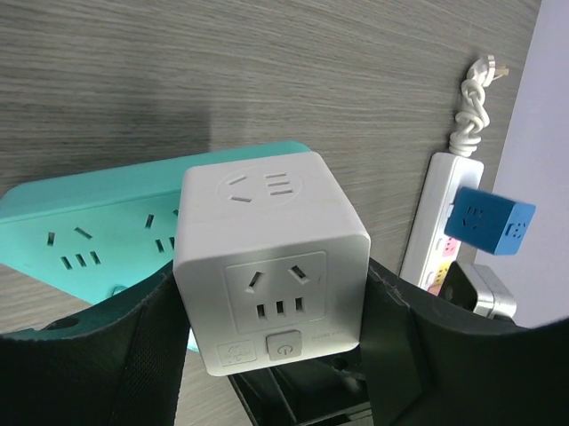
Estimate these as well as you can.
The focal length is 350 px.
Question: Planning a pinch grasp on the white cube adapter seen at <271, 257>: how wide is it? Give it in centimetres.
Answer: 5.7 centimeters.

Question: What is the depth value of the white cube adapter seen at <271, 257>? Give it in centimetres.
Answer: 10.0 centimeters.

